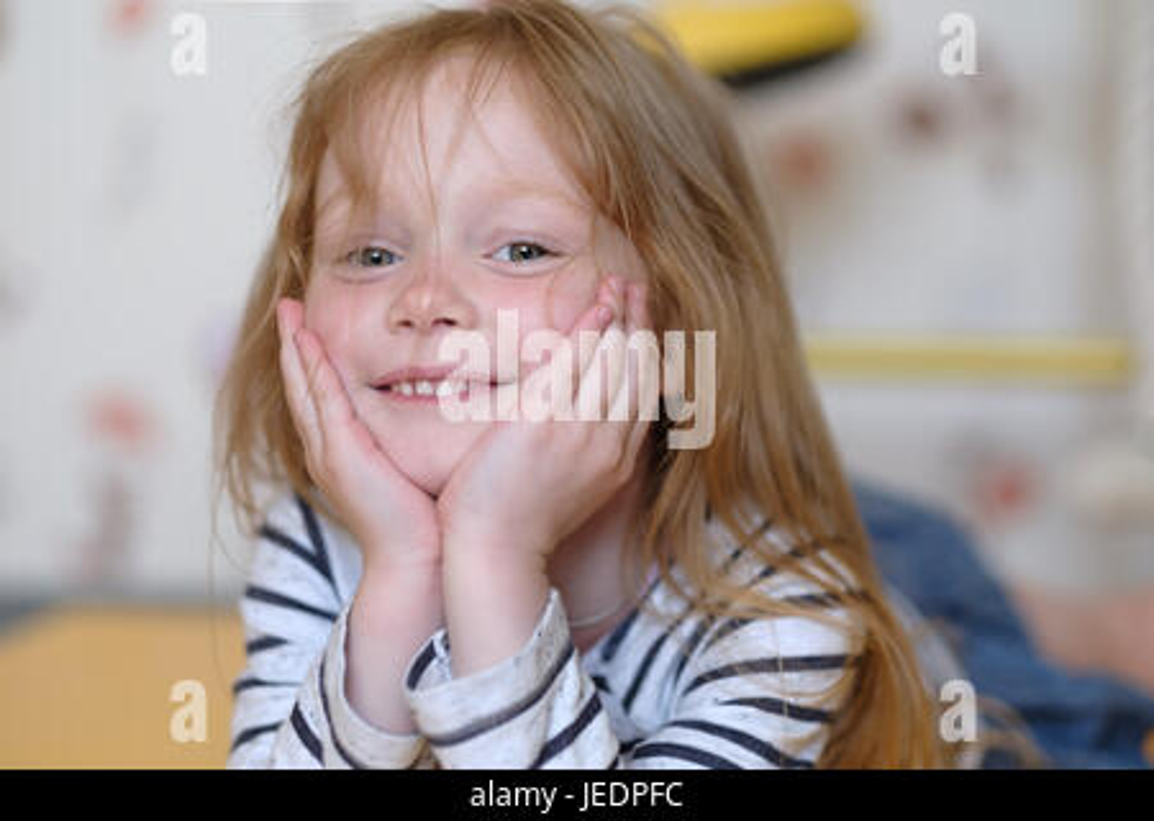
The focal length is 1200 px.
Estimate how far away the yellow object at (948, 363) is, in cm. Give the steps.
Opposite edges: (809, 360), (1133, 360)
True size ≈ 30.2 cm
Size in the image = 1133 − 809 = 324 px
Distance from the camera = focal length × true size ÷ size in the image = 1200 × 30.2 ÷ 324 = 111.9 cm
